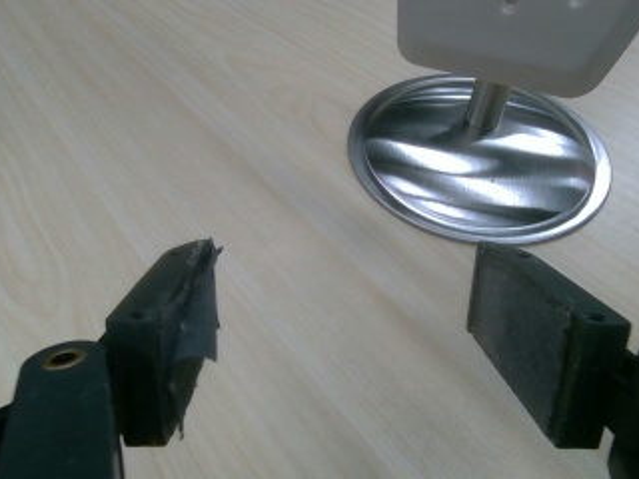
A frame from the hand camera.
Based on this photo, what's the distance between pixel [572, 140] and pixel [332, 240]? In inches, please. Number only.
6.1
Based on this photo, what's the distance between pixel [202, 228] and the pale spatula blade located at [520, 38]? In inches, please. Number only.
6.5
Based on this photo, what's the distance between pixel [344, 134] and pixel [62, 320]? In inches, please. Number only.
7.3
